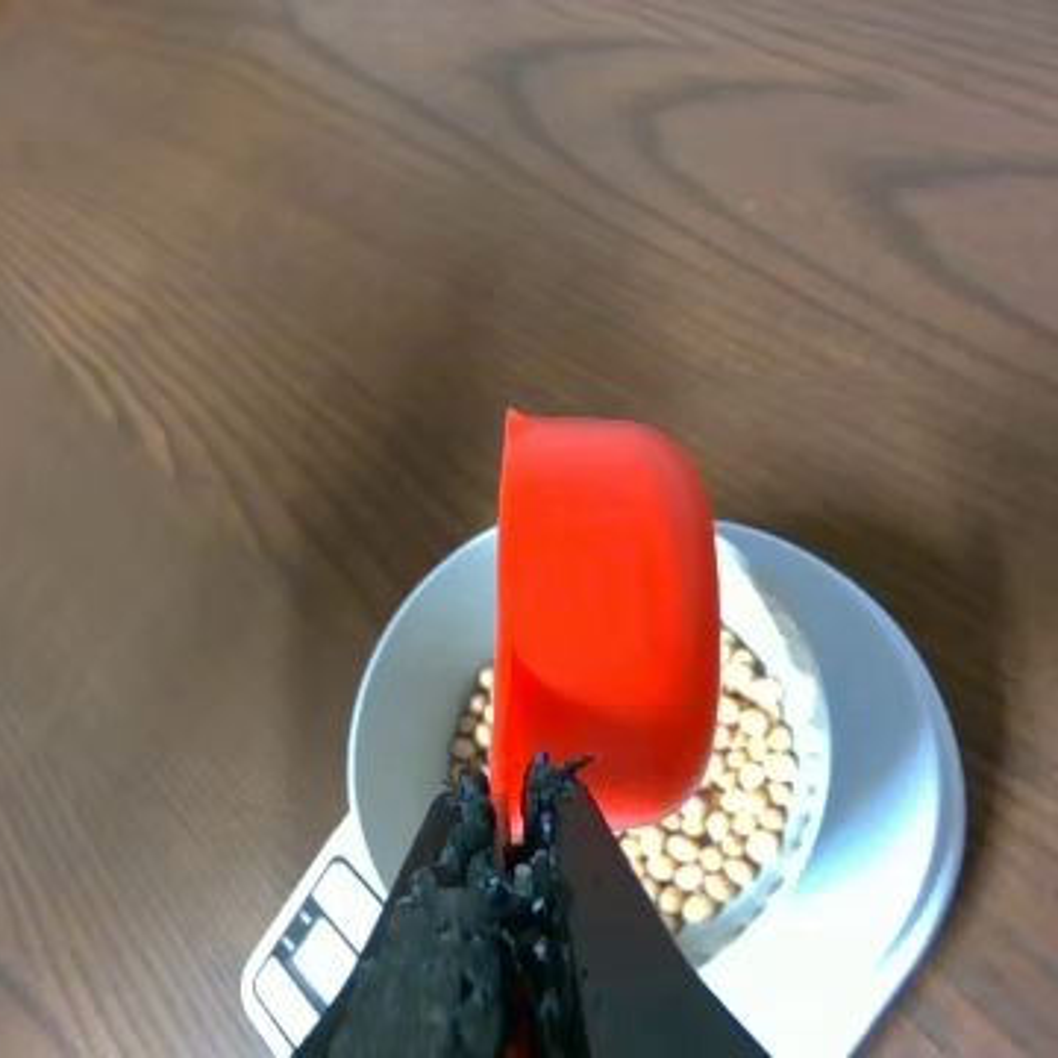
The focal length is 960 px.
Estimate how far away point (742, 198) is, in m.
0.372
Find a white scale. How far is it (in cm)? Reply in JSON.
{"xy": [809, 971], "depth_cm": 22.7}
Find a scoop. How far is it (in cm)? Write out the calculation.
Pixel: (606, 530)
Opposite edges: (501, 618), (719, 624)
Size in pixels = sqrt((719 - 501)^2 + (624 - 618)^2) = 218 px
True size ≈ 3.0 cm
Distance from the camera = focal length * true size / size in pixels = 960 * 3.0 / 218 = 13.2 cm
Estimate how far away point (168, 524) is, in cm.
43.6
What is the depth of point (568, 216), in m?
0.407
